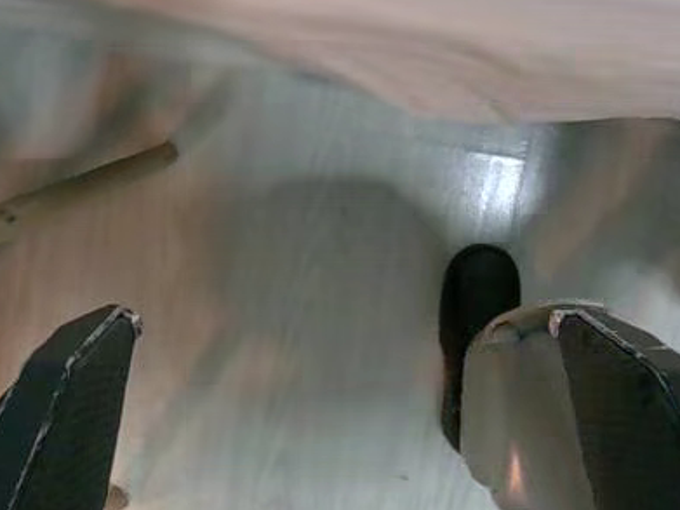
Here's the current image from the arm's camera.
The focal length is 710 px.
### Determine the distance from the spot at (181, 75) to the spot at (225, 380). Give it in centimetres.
27.6 centimeters

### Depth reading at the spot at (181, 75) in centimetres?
60.9 centimeters

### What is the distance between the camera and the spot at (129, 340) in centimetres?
10.6 centimeters

